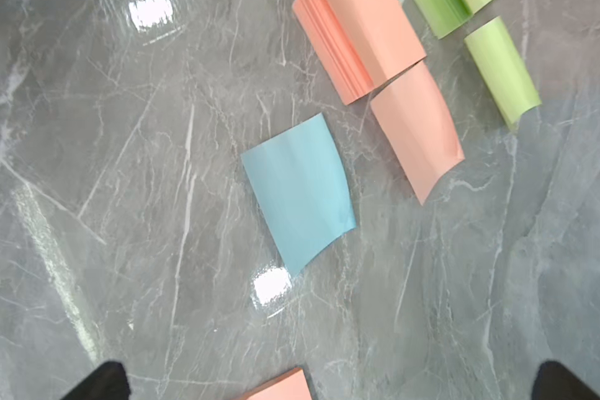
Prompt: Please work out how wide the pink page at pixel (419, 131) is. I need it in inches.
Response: 2.1 inches

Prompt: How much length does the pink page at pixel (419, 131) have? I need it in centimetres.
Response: 7.7 centimetres

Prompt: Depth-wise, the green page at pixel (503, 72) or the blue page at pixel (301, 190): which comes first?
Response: The blue page

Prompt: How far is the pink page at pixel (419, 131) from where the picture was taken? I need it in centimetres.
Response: 31.4 centimetres

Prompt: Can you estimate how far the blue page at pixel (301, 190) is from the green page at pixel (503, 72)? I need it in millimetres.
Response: 190 millimetres

